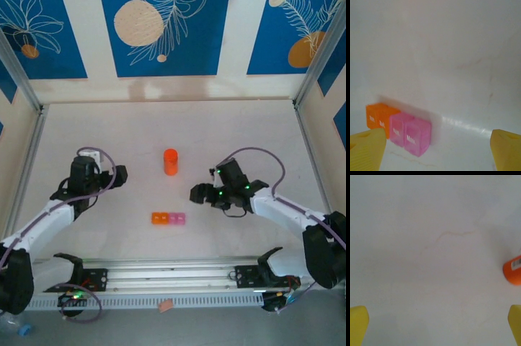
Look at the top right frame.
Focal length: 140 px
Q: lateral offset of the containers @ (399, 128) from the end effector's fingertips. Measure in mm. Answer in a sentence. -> The TCP must translate sideways to align with the containers @ (399, 128), by 49 mm to the left.
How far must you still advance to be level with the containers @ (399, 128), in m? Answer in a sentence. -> Measured along the approach axis, the fingertips are short of the containers @ (399, 128) by 0.066 m.
